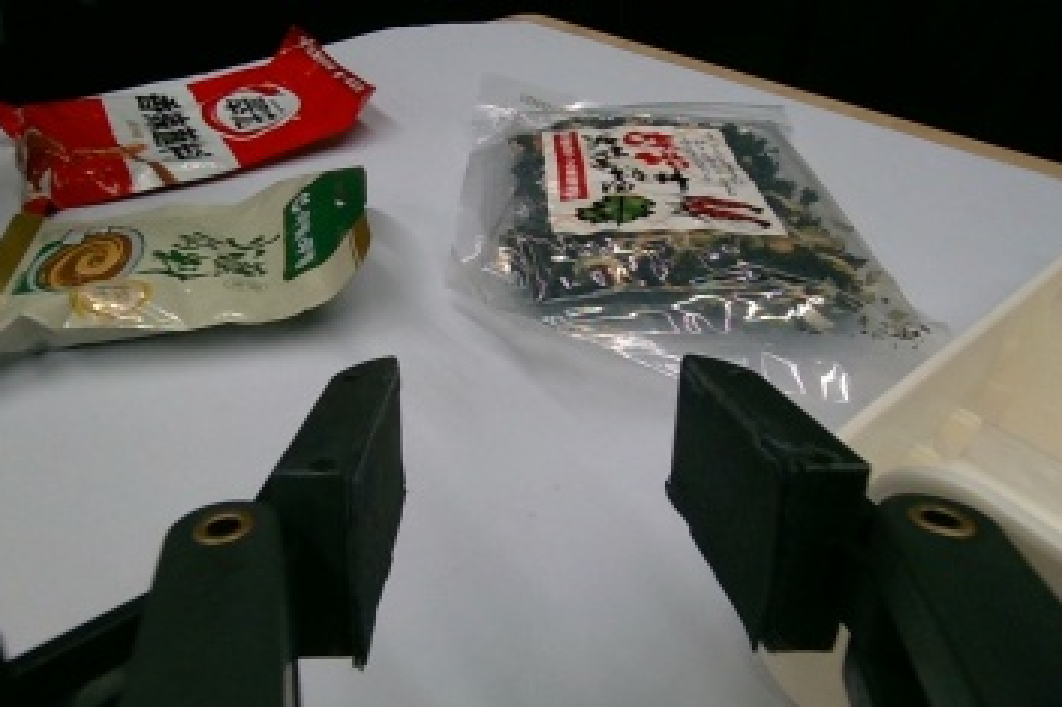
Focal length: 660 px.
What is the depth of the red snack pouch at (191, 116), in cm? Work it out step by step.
Actual size: about 20.8 cm
Edge pixels: (18, 159), (357, 77)
Size in the image = sqrt((357 - 18)^2 + (159 - 77)^2) = 349 px
Depth = focal length * actual size / size in the image = 660 * 20.8 / 349 = 39.3 cm
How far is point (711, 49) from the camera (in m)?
1.518
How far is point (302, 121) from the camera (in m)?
0.413
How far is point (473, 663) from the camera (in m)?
0.166
